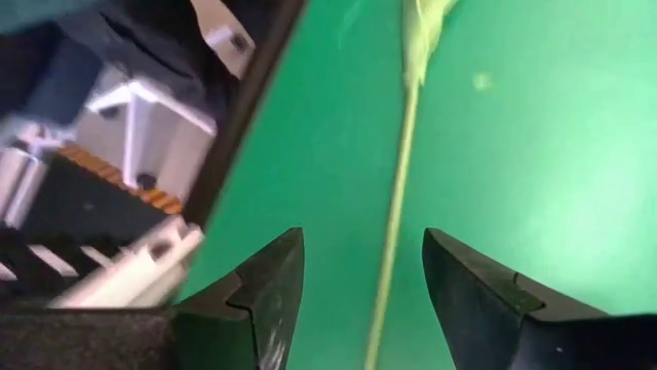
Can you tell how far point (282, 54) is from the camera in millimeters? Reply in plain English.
153 mm, roughly.
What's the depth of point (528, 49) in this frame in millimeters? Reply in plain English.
Estimated at 122 mm.
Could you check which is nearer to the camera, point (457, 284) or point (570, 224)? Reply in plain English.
Point (457, 284) is nearer.
